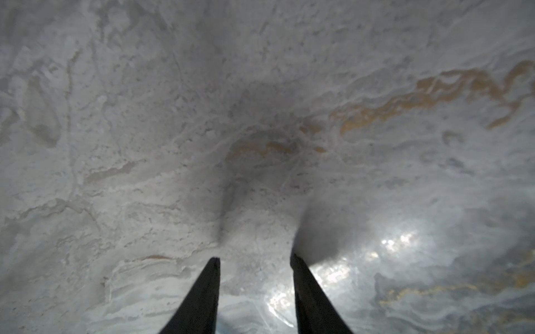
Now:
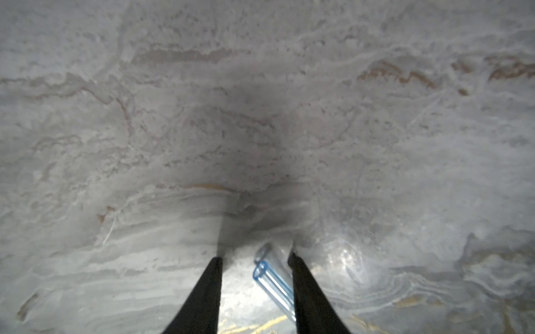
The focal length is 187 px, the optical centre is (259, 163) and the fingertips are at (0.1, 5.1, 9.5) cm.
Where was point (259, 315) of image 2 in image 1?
out of view
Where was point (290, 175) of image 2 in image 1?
[204, 242]
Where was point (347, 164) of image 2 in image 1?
[242, 228]
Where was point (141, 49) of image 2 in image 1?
[85, 174]
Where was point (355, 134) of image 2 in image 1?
[240, 204]
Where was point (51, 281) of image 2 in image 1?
[92, 325]
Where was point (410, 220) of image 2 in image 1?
[313, 266]
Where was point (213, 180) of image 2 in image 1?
[156, 252]
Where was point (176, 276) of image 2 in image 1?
[157, 320]
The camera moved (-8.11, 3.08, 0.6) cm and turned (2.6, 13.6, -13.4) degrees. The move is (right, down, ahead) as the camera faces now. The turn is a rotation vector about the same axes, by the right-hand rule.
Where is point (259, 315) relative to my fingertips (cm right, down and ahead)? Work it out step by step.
Same point in image 1: out of view, so can't triangulate
Depth ~ 10.2 cm
Right of the camera ~ 0.0 cm
Down from the camera ~ 7.8 cm
Offset = (right, down, depth) - fingertips = (0.0, 7.8, 10.2) - (0.1, 5.1, 9.5) = (-0.1, 2.7, 0.7) cm
Would closing now pinch that exact spot? no
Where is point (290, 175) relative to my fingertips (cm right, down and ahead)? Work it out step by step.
Same point in image 1: (204, 242)
Lens distortion: small
With the camera's turn undone = (204, 242) rotated by (-2.6, -13.6, 13.4) degrees = (128, 240)
Shift in x = 128 - 290 = -162 px
Pixels from centre = 128 - 259 = -131 px
Depth = (focal length * move right - pixels from centre * move ahead) / shift = (187 * (-8.11) - (-131) * 0.6) / (-162) = (-1516.57 - (-78.6)) / (-162) = -1437.97 / (-162) = 8.9 cm
Right of the camera = (x - centre x) * depth / focal length = (290 - 259) * 8.9 / 187 = 1.5 cm
Down from the camera = (y - centre y) * depth / focal length = (175 - 163) * 8.9 / 187 = 0.6 cm
Offset = (right, down, depth) - fingertips = (1.5, 0.6, 8.9) - (0.1, 5.1, 9.5) = (1.4, -4.5, -0.6) cm
Would closing now pinch that exact spot? no
